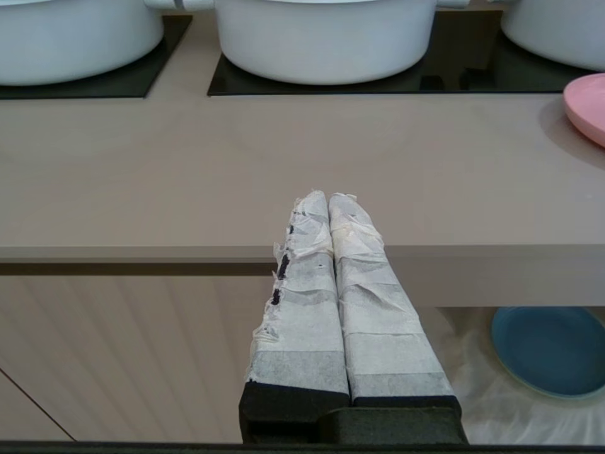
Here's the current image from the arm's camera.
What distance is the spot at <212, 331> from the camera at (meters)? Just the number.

0.400

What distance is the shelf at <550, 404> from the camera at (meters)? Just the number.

0.658

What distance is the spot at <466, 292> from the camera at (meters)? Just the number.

0.375

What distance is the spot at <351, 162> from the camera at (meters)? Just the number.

0.415

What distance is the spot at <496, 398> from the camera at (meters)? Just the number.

0.673

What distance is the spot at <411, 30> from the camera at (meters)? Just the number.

0.528

